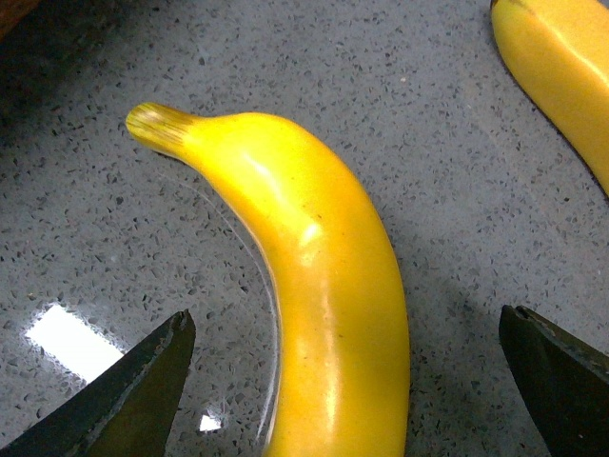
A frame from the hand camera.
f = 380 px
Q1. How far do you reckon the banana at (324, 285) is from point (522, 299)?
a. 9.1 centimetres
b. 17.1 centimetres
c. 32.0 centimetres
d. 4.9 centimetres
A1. a. 9.1 centimetres

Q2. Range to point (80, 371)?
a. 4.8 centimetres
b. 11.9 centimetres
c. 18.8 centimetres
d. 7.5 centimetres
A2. b. 11.9 centimetres

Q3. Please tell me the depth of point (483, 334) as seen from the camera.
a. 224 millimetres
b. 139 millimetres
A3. b. 139 millimetres

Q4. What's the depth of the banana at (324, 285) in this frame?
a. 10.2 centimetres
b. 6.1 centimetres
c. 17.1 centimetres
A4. a. 10.2 centimetres

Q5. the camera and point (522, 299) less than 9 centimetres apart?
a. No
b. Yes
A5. a. No

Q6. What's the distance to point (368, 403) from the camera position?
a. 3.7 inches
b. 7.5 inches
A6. a. 3.7 inches

